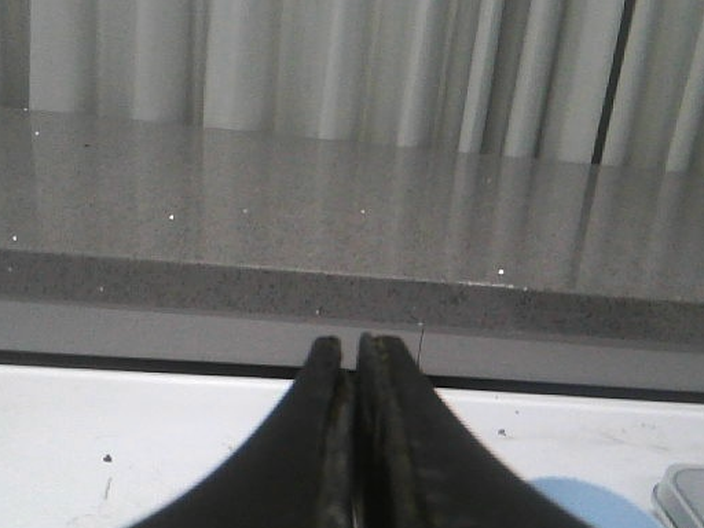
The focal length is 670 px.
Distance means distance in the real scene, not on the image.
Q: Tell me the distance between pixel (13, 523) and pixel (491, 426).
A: Between pixel (13, 523) and pixel (491, 426), the distance is 32.5 cm.
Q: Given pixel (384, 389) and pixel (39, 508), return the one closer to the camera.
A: In the comparison between pixel (384, 389) and pixel (39, 508), the closer to the camera is pixel (384, 389).
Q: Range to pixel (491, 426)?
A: In camera coordinates, pixel (491, 426) has a depth of 52.4 cm.
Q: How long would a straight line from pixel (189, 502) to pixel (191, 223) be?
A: As the crow flies, pixel (189, 502) to pixel (191, 223) is 56.2 cm.
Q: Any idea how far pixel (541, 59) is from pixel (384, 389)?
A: The direct distance between pixel (541, 59) and pixel (384, 389) works out to 111.4 cm.
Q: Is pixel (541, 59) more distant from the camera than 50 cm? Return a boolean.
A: True
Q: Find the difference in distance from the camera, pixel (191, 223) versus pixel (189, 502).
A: The depth of pixel (191, 223) exceeds that of pixel (189, 502) by 54.4 cm.
